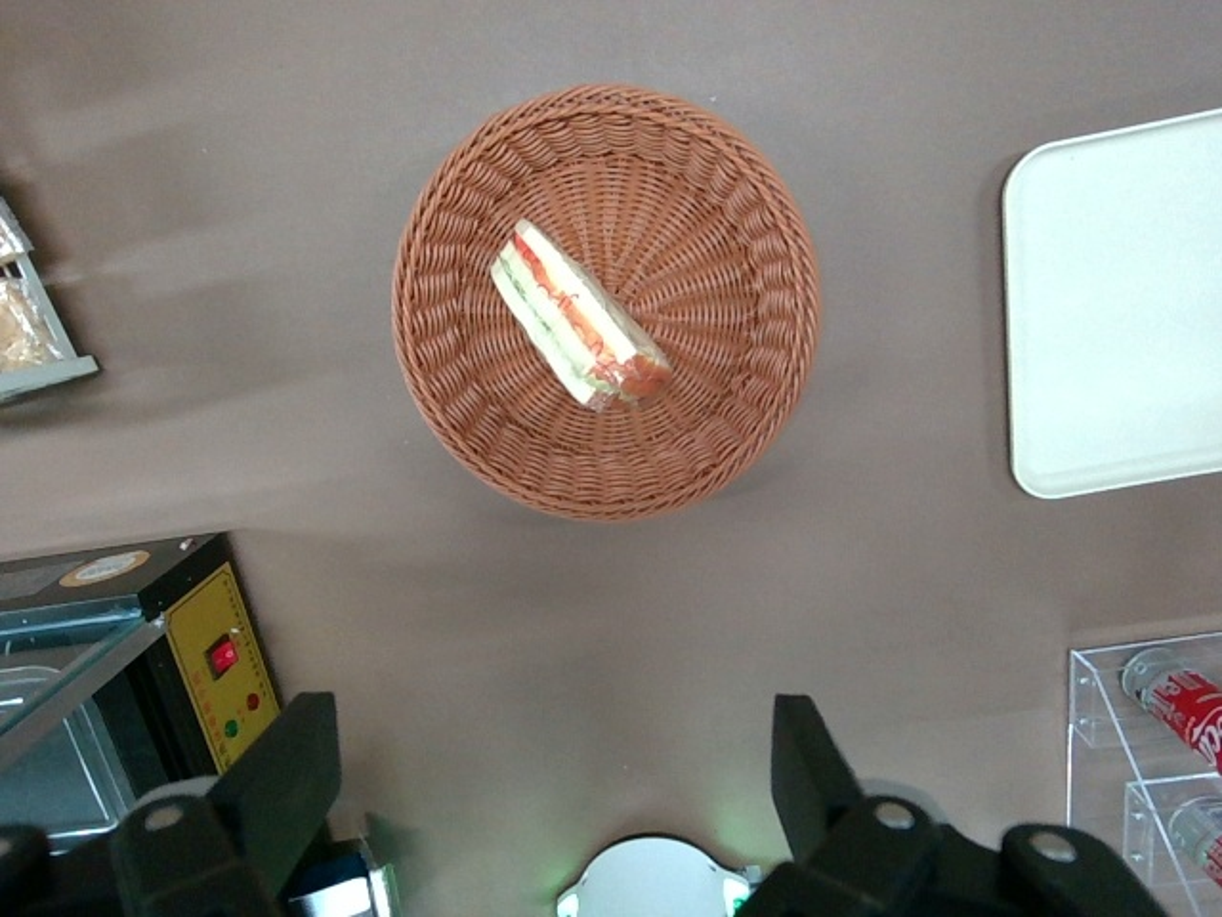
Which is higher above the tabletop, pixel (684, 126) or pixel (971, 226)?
pixel (684, 126)
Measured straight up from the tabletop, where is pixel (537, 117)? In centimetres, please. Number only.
5.7
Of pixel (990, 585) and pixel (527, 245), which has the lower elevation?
pixel (990, 585)
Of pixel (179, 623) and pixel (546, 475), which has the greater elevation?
pixel (179, 623)
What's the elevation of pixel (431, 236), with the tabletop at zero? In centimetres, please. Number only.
4.8
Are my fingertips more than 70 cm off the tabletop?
nope
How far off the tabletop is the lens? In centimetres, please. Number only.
56.7
